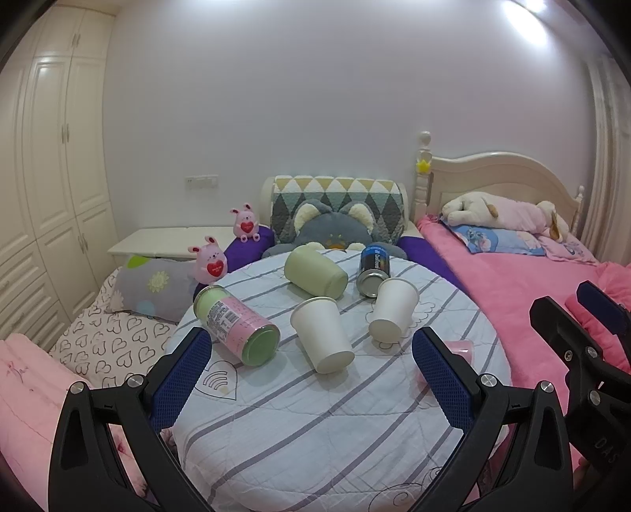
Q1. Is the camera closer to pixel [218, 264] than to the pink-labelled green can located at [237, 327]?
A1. no

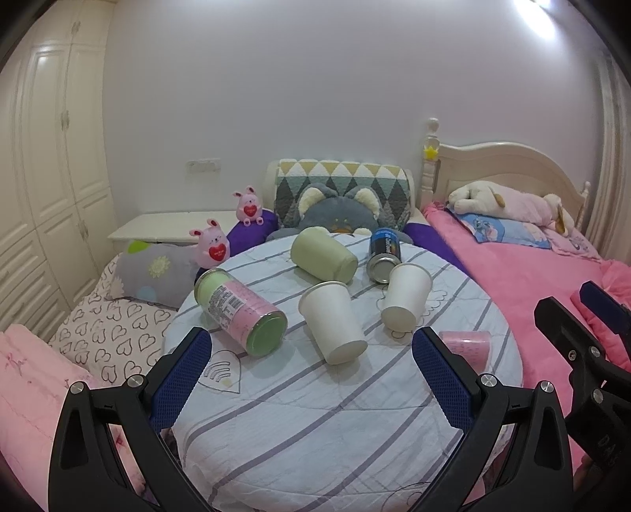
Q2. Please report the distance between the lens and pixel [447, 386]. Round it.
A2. 7 cm

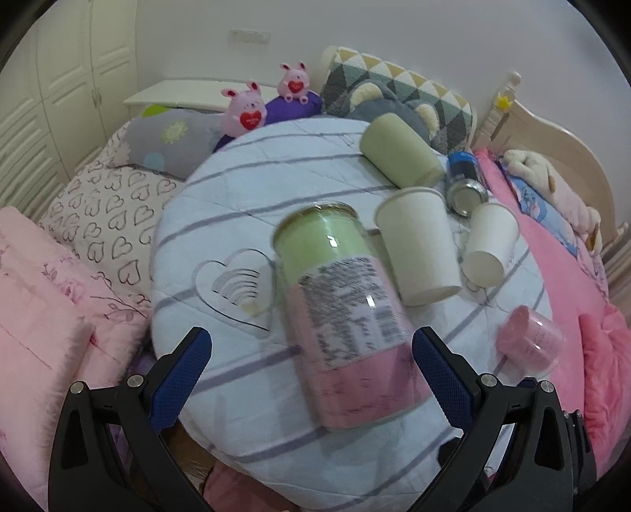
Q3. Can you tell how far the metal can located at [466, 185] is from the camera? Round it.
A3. 26 cm

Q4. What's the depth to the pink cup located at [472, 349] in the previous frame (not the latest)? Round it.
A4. 22 cm

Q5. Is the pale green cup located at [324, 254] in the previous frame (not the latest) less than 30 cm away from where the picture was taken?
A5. no

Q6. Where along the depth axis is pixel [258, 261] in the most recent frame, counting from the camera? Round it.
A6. 19 cm

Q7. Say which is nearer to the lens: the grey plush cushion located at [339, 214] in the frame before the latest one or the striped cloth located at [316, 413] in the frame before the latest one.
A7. the striped cloth

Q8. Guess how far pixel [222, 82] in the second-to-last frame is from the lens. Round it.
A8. 102 cm

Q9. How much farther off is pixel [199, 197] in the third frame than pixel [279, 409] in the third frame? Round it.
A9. 8 cm

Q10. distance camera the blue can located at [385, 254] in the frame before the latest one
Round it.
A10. 40 cm

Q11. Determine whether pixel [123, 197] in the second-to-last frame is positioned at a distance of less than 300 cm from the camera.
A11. yes

